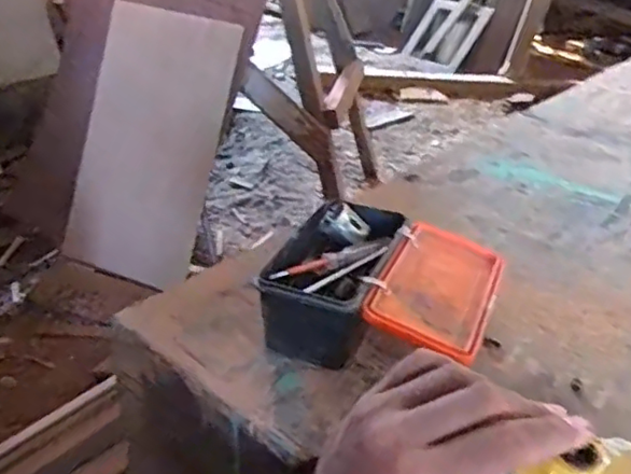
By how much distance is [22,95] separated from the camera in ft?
7.207

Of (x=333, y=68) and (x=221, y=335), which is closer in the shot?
(x=221, y=335)

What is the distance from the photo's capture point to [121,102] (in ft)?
5.357

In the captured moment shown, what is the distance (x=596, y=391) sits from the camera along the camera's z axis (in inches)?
17.90

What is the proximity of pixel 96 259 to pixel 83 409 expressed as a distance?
0.592 meters

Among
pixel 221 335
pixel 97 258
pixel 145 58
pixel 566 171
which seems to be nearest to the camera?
pixel 221 335

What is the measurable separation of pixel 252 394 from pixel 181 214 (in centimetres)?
144.6

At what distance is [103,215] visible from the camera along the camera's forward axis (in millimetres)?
1752

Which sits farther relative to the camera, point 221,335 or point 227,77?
point 227,77

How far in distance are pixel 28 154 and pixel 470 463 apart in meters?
2.283

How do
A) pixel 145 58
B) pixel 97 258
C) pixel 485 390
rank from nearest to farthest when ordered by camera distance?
1. pixel 485 390
2. pixel 145 58
3. pixel 97 258

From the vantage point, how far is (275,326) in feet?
1.561

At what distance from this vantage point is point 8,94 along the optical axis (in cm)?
218.1

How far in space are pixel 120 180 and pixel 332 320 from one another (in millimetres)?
1343

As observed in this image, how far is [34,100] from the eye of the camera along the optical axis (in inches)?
86.16

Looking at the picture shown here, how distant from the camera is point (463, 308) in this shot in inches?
18.30

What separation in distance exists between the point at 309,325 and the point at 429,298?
0.088 m

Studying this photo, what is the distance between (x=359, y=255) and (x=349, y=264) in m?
0.015

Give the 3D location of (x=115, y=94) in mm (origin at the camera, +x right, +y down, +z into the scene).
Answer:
(-495, -353, 1636)

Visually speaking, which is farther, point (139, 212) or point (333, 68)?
point (333, 68)

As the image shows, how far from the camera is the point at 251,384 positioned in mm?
456

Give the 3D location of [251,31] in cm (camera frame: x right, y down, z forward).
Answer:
(-17.3, -55.3, 178.1)

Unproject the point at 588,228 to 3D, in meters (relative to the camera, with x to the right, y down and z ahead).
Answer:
(0.277, -0.008, 0.670)
